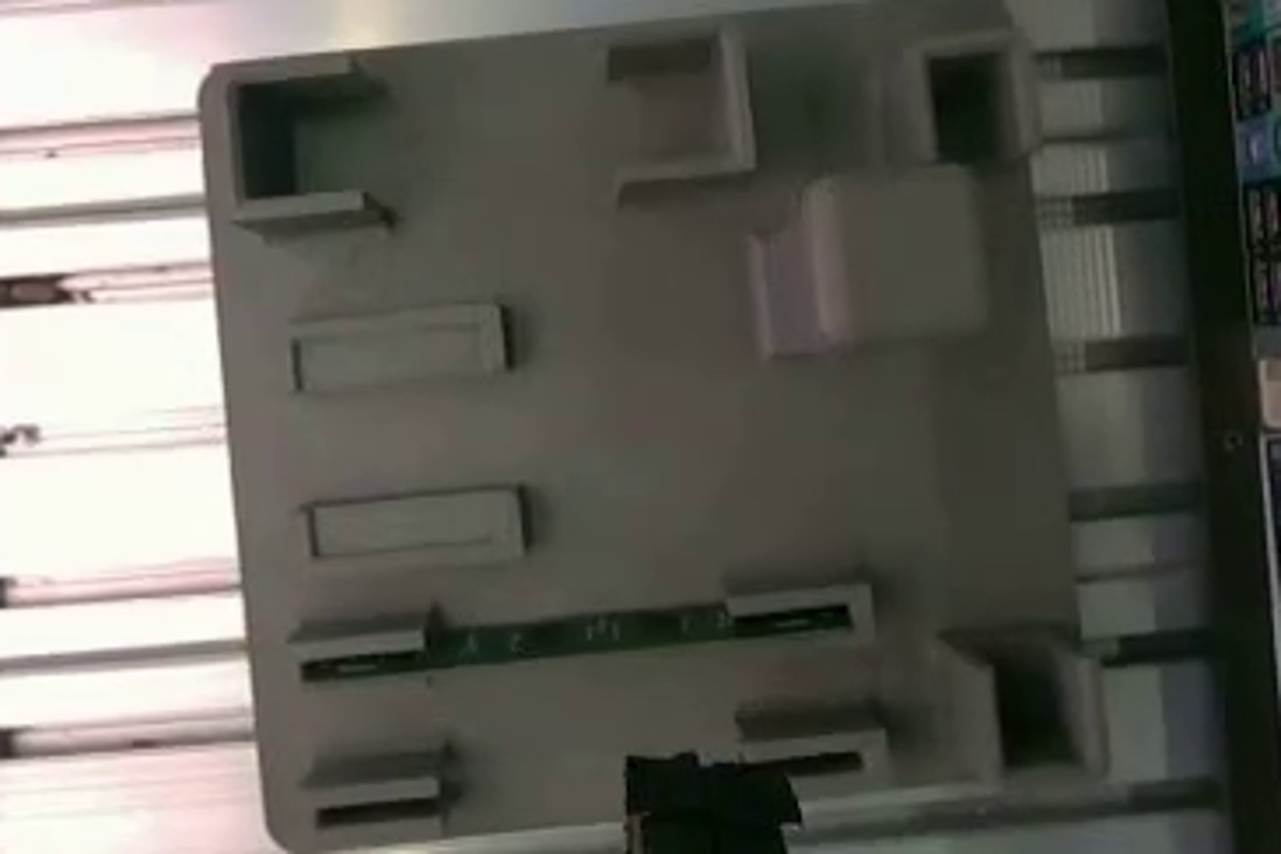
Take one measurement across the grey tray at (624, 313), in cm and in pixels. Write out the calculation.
Physical size ≈ 21.6 cm
Edges: (233, 463), (1055, 376)
Size in the image = sqrt((1055 - 233)^2 + (463 - 376)^2) = 827 px
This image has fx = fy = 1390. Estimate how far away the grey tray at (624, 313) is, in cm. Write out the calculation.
Distance from the camera = focal length * physical size / size in the image = 1390 * 21.6 / 827 = 36.3 cm
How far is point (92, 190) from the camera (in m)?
0.371
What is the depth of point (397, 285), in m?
0.361
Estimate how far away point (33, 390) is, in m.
0.368
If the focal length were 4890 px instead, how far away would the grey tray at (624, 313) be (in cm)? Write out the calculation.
Distance from the camera = focal length * physical size / size in the image = 4890 * 21.6 / 827 = 127.7 cm
